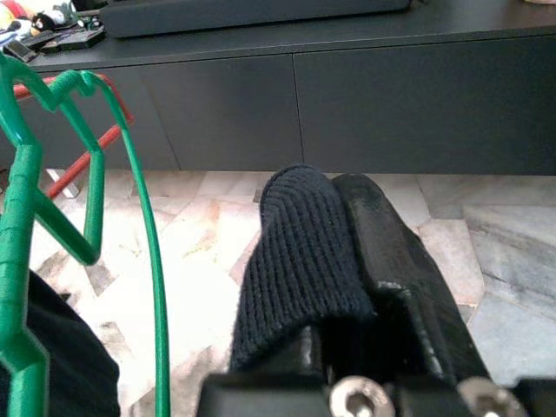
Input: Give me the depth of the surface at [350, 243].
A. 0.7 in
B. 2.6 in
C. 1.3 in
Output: B
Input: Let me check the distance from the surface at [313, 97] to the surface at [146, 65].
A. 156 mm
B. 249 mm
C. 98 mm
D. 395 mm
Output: D
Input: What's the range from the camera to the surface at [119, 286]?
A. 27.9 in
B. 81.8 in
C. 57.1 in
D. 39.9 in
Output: D
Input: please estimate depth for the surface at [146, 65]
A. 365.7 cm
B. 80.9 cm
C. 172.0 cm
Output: B
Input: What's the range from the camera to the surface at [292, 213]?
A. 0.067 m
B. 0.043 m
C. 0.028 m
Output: A
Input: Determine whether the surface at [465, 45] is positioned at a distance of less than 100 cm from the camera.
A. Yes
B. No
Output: A
